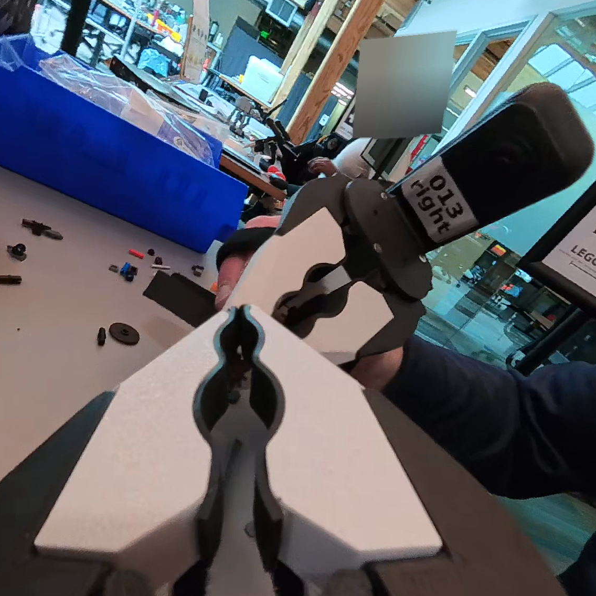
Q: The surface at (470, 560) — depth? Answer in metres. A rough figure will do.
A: 0.06
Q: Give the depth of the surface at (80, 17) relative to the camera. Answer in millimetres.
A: 1262
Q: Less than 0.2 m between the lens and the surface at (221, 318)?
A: Yep.
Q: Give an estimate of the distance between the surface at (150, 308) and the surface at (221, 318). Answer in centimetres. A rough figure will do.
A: 27
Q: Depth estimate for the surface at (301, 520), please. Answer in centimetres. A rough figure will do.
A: 6
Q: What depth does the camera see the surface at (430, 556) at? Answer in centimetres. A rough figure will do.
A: 6
